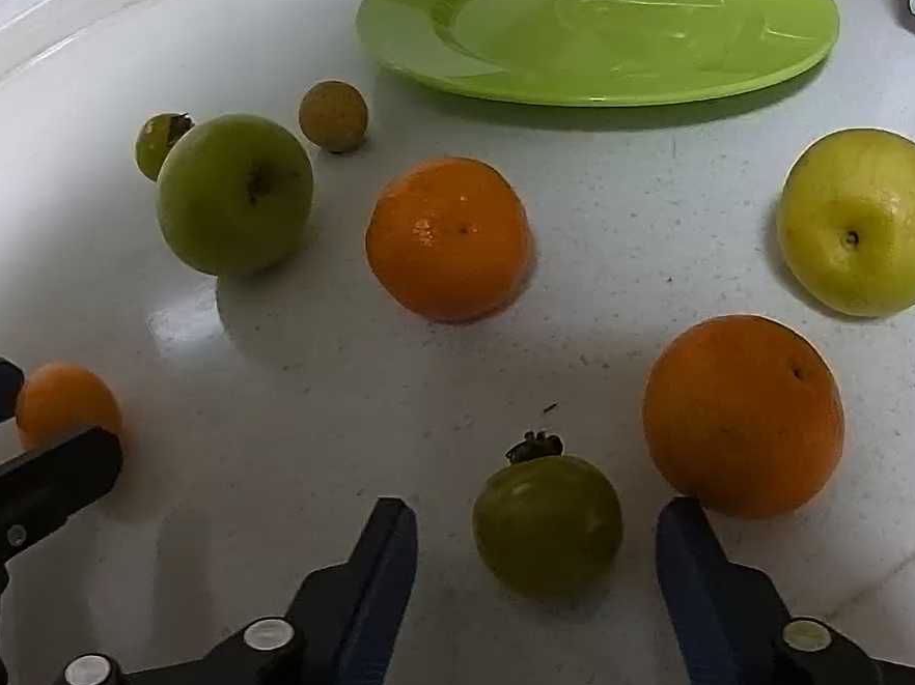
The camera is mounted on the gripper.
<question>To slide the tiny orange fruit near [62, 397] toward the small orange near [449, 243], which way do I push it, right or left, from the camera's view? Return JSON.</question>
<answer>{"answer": "right"}</answer>
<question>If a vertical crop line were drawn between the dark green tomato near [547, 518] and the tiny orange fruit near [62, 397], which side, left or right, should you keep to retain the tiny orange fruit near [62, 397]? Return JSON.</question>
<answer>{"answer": "left"}</answer>
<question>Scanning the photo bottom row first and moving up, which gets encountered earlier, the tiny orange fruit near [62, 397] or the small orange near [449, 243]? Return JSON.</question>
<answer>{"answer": "the tiny orange fruit"}</answer>
